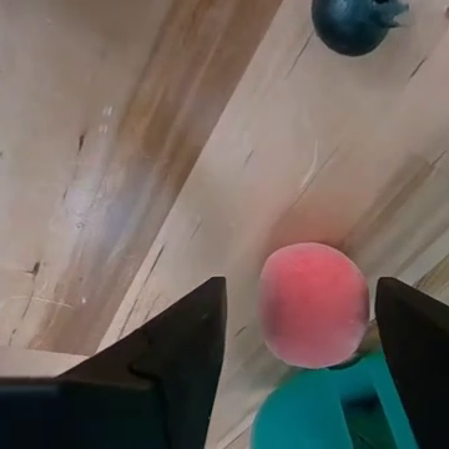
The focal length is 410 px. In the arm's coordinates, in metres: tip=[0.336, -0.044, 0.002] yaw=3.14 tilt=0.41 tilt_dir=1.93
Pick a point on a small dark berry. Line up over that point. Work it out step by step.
Small dark berry: pixel (354, 19)
Going straight down, the gripper lands at: (309, 298)
Gap right in the picture ≈ 0.005 m
Gap up in the picture ≈ 0.069 m
Picture right, in the arm's axes = (cos(yaw), sin(yaw)) = (cos(3.14), sin(3.14)) = (-1.000, 0.002)
Picture up, in the arm's axes = (-sin(yaw), cos(yaw)) = (-0.002, -1.000)
Move = gap right × picture right + gap up × picture up = 0.005 × (-1.000, 0.002) + 0.069 × (-0.002, -1.000) = (-0.005, -0.069) m
Target = tip + move = (0.336, -0.044) + (-0.005, -0.069) = (0.331, -0.113) m
Distance to move = √((-0.005)² + (-0.069)²) = 0.069 m
Lined up before moving (within 0.02 m)? 0.069 ≥ 0.02, so no
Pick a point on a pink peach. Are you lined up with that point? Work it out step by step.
Pink peach: pixel (314, 303)
Going straight down, the gripper lands at: (309, 298)
Gap right in the picture ≈ -0.001 m
Gap up in the picture ≈ 0.008 m
Picture right, in the arm's axes = (cos(yaw), sin(yaw)) = (cos(3.14), sin(3.14)) = (-1.000, 0.002)
Picture up, in the arm's axes = (-sin(yaw), cos(yaw)) = (-0.002, -1.000)
Move = gap right × picture right + gap up × picture up = -0.001 × (-1.000, 0.002) + 0.008 × (-0.002, -1.000) = (0.001, -0.008) m
Target = tip + move = (0.336, -0.044) + (0.001, -0.008) = (0.337, -0.052) m
Distance to move = √(0.001² + (-0.008)²) = 0.008 m
Lined up (within 0.02 m)? 0.008 < 0.02, so yes
